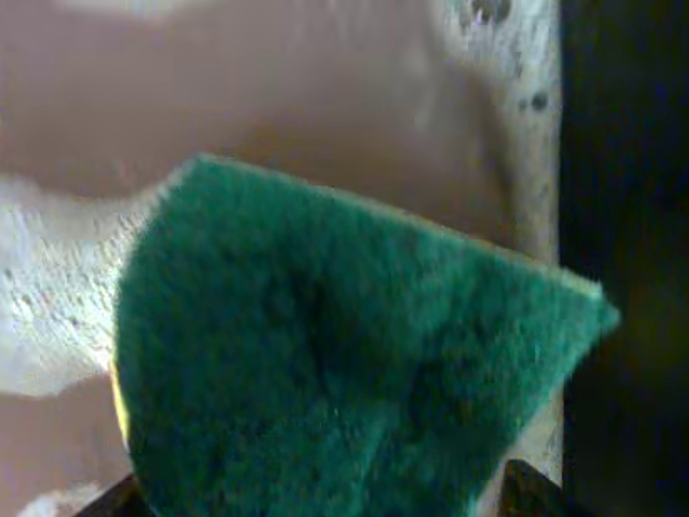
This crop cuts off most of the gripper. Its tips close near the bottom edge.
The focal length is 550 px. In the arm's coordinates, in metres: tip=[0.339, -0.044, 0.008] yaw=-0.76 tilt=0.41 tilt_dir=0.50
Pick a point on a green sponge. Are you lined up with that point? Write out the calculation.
Green sponge: pixel (347, 347)
Going straight down, the gripper lands at: (331, 493)
Gap right in the picture: about 0.001 m
Gap up in the picture: about 0.027 m
Picture right, in the arm's axes = (cos(yaw), sin(yaw)) = (cos(-0.76), sin(-0.76)) = (0.725, -0.689)
Picture up, in the arm's axes = (-sin(yaw), cos(yaw)) = (0.689, 0.725)
Move = gap right * picture right + gap up * picture up = 0.001 * (0.725, -0.689) + 0.027 * (0.689, 0.725) = (0.019, 0.019) m
New position = tip + move = (0.339, -0.044) + (0.019, 0.019) = (0.358, -0.025) m
Distance to move = sqrt(0.019^2 + 0.019^2) = 0.027 m
Lined up (within 0.02 m)? 0.027 >= 0.02, so no
